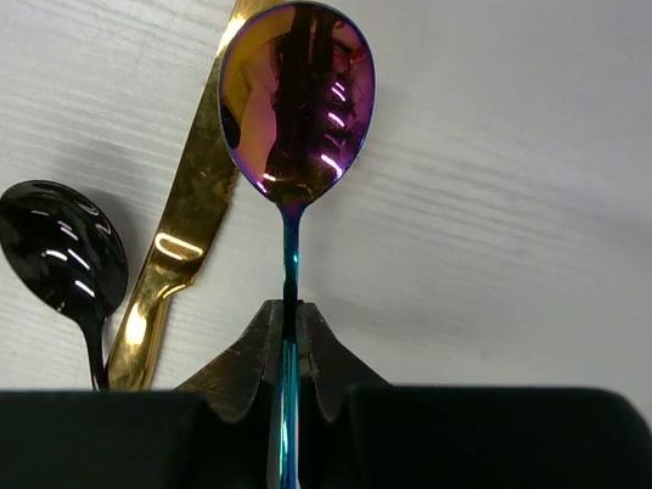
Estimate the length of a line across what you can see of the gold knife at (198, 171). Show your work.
Real size ≈ 1.8 cm
Edge pixels: (179, 165), (233, 184)
Apparent size = √((233 - 179)² + (184 - 165)²) = 57 px
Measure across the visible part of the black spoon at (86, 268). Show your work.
Real size ≈ 3.1 cm
Edge pixels: (41, 300), (122, 245)
Apparent size = √((122 - 41)² + (300 - 245)²) = 98 px
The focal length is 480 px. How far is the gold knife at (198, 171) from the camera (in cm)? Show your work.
Distance from the camera = focal length · real size / apparent size = 480 · 1.8 / 57 = 15.2 cm
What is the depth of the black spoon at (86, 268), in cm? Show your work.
Distance from the camera = focal length · real size / apparent size = 480 · 3.1 / 98 = 15.2 cm
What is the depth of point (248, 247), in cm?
16.2
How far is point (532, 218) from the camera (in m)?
0.158
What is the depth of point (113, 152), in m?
0.155
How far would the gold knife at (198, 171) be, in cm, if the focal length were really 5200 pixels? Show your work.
Distance from the camera = focal length · real size / apparent size = 5200 · 1.8 / 57 = 164.2 cm
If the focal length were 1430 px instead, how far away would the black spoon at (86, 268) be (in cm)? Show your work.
Distance from the camera = focal length · real size / apparent size = 1430 · 3.1 / 98 = 45.2 cm
